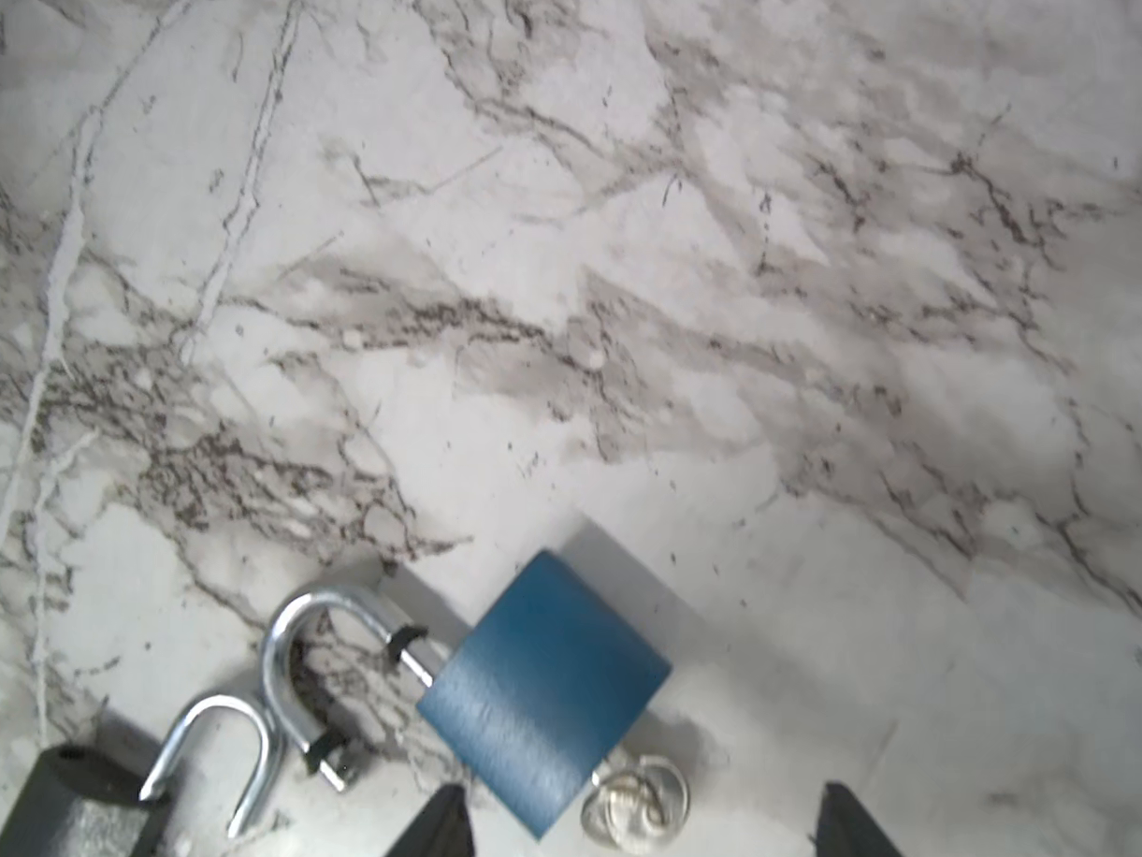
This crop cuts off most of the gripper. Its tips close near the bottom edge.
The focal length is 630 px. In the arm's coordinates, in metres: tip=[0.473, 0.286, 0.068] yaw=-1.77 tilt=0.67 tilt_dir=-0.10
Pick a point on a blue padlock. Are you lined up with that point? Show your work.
Blue padlock: pixel (546, 689)
Where the gripper would land if lowered straight down: (662, 743)
Error right in the image ≈ -0.024 m
Error up in the image ≈ 0.013 m
Image right, in the arm's axes = (cos(yaw), sin(yaw)) = (cos(-1.77), sin(-1.77)) = (-0.198, -0.980)
Image up, in the arm's axes = (-sin(yaw), cos(yaw)) = (0.980, -0.198)
Move = error right · image right + error up · image up = -0.024 · (-0.198, -0.980) + 0.013 · (0.980, -0.198) = (0.017, 0.021) m
Target = tip + move = (0.473, 0.286) + (0.017, 0.021) = (0.490, 0.307) m
Distance to move = √(0.017² + 0.021²) = 0.027 m
Lined up (within 0.02 m)? 0.027 ≥ 0.02, so no
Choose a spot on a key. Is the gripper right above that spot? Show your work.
Key: pixel (640, 806)
Where the gripper would land if lowered straight down: (662, 743)
Error right in the image ≈ -0.005 m
Error up in the image ≈ -0.013 m
Image right, in the arm's axes = (cos(yaw), sin(yaw)) = (cos(-1.77), sin(-1.77)) = (-0.198, -0.980)
Image up, in the arm's axes = (-sin(yaw), cos(yaw)) = (0.980, -0.198)
Move = error right · image right + error up · image up = -0.005 · (-0.198, -0.980) + (-0.013) · (0.980, -0.198) = (-0.012, 0.007) m
Target = tip + move = (0.473, 0.286) + (-0.012, 0.007) = (0.461, 0.293) m
Distance to move = √((-0.012)² + 0.007²) = 0.014 m
Lined up (within 0.02 m)? 0.014 < 0.02, so yes
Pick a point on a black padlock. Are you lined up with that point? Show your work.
Black padlock: pixel (69, 849)
Where the gripper would land if lowered straight down: (662, 743)
Error right in the image ≈ -0.135 m
Error up in the image ≈ -0.021 m
Image right, in the arm's axes = (cos(yaw), sin(yaw)) = (cos(-1.77), sin(-1.77)) = (-0.198, -0.980)
Image up, in the arm's axes = (-sin(yaw), cos(yaw)) = (0.980, -0.198)
Move = error right · image right + error up · image up = -0.135 · (-0.198, -0.980) + (-0.021) · (0.980, -0.198) = (0.006, 0.136) m
Target = tip + move = (0.473, 0.286) + (0.006, 0.136) = (0.479, 0.422) m
Distance to move = √(0.006² + 0.136²) = 0.136 m
Lined up (within 0.02 m)? 0.136 ≥ 0.02, so no
